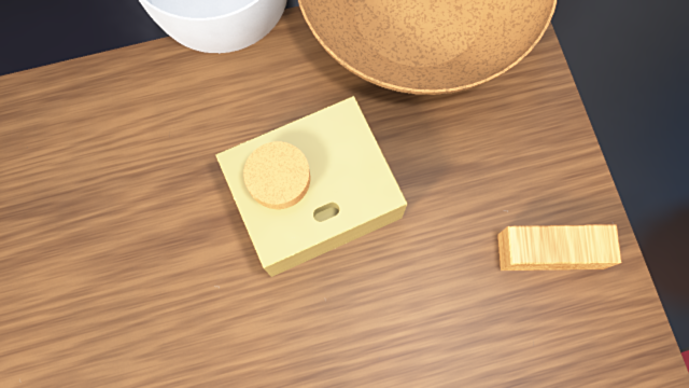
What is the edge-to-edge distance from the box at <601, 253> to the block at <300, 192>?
about 6 cm
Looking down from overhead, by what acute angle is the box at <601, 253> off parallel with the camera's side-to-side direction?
about 1°
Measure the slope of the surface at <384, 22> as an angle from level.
about 0°
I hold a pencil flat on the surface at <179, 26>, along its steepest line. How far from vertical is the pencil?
about 2°
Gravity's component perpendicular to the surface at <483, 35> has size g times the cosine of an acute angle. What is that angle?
about 35°
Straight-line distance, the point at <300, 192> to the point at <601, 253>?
about 18 cm
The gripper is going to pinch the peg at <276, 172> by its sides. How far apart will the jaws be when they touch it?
about 4 cm
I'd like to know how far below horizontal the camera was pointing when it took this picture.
about 75°
